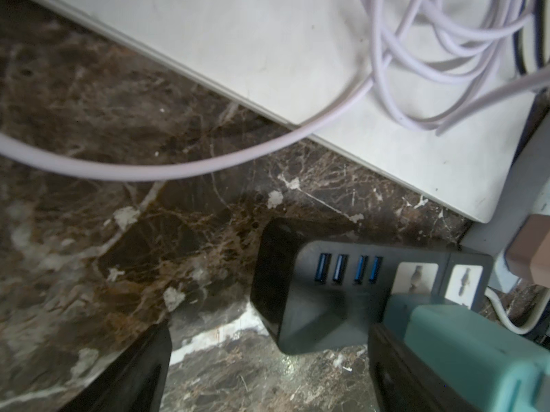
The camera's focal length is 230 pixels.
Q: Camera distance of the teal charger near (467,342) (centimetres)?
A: Around 9.0 centimetres.
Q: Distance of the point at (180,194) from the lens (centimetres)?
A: Around 9.5 centimetres.
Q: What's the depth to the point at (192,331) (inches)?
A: Around 4.3 inches.
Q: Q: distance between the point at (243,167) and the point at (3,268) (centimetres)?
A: Around 9.0 centimetres.
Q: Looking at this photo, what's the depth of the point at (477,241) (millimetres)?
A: Around 184 millimetres.
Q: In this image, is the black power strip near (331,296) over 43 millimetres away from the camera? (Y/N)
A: Y.
